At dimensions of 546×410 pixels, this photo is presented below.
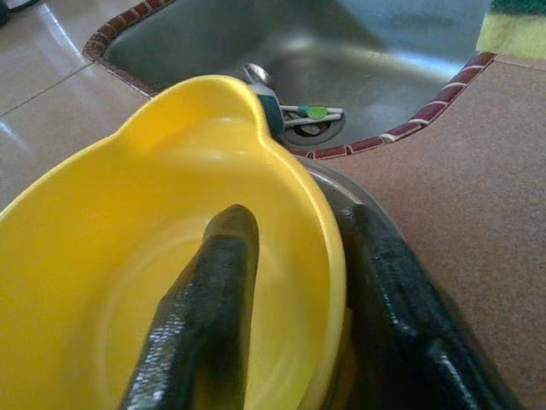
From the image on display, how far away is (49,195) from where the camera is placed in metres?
0.131

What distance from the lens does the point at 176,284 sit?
66 millimetres

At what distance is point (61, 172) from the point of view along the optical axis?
130 mm

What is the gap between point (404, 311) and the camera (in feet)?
0.198

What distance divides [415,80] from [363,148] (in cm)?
30.7

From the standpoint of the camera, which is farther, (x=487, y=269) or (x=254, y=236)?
(x=487, y=269)

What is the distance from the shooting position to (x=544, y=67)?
184 millimetres

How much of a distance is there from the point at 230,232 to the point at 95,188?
0.088m

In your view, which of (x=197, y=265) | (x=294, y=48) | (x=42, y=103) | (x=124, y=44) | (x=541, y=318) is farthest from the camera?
(x=294, y=48)

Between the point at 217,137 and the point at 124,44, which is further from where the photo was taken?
the point at 124,44

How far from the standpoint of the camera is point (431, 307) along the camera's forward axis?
61mm

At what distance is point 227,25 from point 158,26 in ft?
0.341

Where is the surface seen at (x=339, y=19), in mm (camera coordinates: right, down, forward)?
(92, -253, 477)

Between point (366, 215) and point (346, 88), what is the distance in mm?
426

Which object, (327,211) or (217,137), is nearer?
(327,211)

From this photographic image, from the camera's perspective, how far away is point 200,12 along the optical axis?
18.36 inches

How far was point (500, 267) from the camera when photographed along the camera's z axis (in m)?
0.127

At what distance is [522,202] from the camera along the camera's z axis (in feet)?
0.464

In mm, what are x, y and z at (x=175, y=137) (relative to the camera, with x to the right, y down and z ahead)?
(-41, -26, 141)

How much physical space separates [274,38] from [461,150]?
0.445 m

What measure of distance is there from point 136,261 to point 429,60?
411 mm

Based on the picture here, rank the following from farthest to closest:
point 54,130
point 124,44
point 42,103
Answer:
point 124,44 > point 42,103 > point 54,130

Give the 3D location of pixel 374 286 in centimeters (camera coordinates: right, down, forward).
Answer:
(2.0, 1.7, 6.6)
